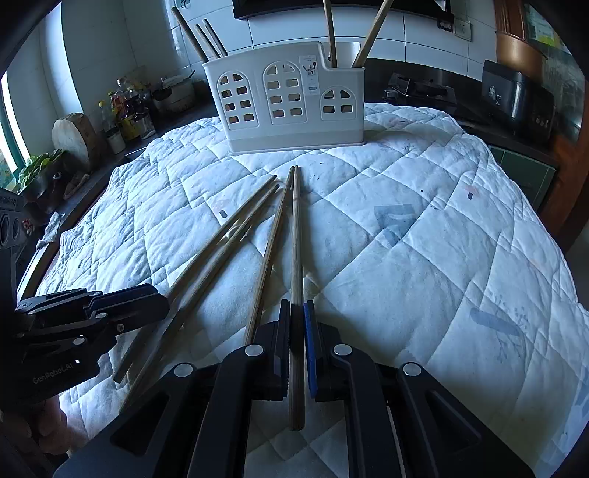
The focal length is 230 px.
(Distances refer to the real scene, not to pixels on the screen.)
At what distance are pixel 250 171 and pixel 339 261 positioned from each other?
0.164 meters

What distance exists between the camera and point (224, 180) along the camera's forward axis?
249mm

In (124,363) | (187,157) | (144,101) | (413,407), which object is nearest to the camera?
(413,407)

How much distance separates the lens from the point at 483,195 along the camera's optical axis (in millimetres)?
180

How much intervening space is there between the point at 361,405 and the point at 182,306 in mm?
133

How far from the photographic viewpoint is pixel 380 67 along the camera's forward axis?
667 millimetres

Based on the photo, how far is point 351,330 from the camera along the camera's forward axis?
0.403 ft

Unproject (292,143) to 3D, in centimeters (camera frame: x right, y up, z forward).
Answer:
(-0.1, 14.0, 27.3)

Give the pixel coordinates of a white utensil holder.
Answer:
(291,99)

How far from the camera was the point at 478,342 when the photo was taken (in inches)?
3.87

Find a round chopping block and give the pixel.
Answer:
[76,136]

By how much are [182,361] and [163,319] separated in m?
0.036

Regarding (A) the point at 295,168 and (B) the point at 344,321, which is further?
(A) the point at 295,168

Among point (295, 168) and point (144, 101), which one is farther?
point (144, 101)

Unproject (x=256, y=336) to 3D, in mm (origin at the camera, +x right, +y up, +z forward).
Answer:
(-16, -37, 91)

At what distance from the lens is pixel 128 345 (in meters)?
0.126

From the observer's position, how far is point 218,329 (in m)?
0.133

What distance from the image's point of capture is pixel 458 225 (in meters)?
0.159

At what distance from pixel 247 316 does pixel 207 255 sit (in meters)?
0.066
